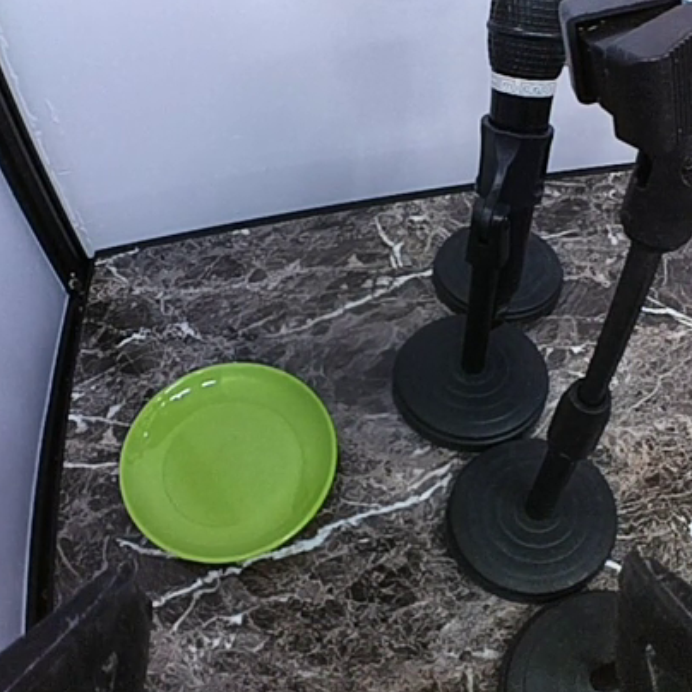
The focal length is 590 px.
To get to the black tripod stand located at column 662, row 50, which way along the depth axis does the green plate located at column 228, row 463 move, closer to the camera or farther from it?
closer
which way does the black tripod stand located at column 662, row 50 move in the image to get to the green plate located at column 228, row 463, up or down?
down
Left or right: which way does the black tripod stand located at column 662, row 50 travel to reach the green plate located at column 228, row 463 in this shot?
left
